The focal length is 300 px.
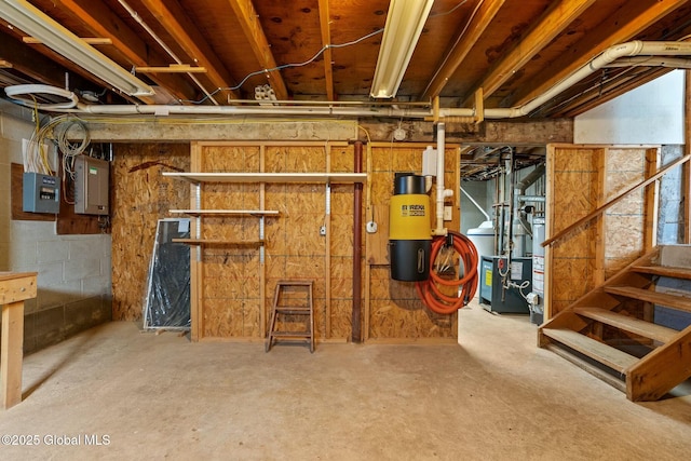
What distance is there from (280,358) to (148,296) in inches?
77.4

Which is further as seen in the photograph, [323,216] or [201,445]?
[323,216]

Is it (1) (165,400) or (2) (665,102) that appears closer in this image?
(1) (165,400)

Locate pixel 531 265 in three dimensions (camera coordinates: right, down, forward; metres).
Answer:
(2.74, 0.51, 4.36)

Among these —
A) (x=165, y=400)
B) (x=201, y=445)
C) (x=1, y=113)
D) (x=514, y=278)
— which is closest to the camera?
(x=201, y=445)

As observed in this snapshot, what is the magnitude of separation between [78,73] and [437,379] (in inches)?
170

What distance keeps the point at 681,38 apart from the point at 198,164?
4.16m

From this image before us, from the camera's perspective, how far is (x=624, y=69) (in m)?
2.35

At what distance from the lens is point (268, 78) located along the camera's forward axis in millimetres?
2725

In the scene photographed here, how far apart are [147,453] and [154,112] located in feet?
9.24

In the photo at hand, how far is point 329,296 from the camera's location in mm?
3221

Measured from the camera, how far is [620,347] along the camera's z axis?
10.3ft

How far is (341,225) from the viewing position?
10.7 ft

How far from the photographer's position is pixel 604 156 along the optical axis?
3.22 metres

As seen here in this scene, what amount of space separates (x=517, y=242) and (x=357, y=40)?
16.0 feet

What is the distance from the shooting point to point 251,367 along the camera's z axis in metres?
2.62

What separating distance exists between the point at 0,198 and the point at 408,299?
4043 mm

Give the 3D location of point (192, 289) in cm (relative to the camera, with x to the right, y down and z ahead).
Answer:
(-167, 65, 323)

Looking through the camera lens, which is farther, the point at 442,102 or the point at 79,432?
the point at 442,102

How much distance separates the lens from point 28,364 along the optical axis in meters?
2.62

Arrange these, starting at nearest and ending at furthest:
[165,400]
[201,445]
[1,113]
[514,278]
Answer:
[201,445]
[165,400]
[1,113]
[514,278]

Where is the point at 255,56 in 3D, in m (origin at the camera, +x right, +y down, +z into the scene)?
(-0.77, -1.48, 2.52)

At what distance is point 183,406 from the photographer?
2039 millimetres
